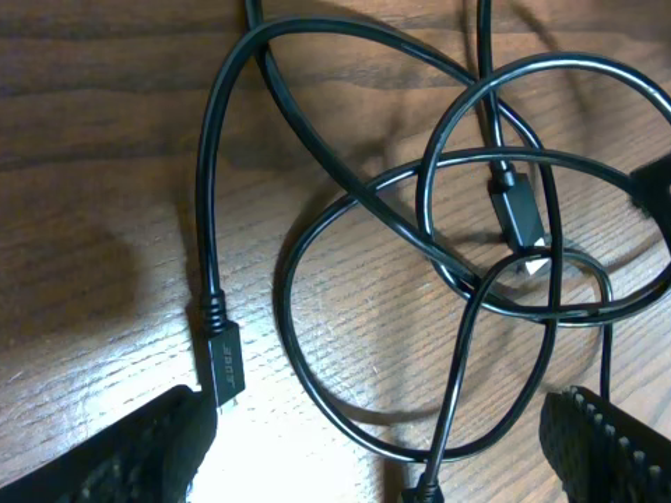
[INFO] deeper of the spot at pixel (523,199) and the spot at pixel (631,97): The spot at pixel (631,97).
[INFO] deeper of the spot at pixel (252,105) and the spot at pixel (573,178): The spot at pixel (573,178).
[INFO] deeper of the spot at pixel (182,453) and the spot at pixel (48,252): The spot at pixel (48,252).
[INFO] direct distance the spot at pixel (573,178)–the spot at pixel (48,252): 18.6 cm.
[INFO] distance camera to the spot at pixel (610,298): 20.3 cm.
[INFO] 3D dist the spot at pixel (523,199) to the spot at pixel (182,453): 13.8 cm.
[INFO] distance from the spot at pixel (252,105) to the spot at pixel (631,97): 17.4 cm.
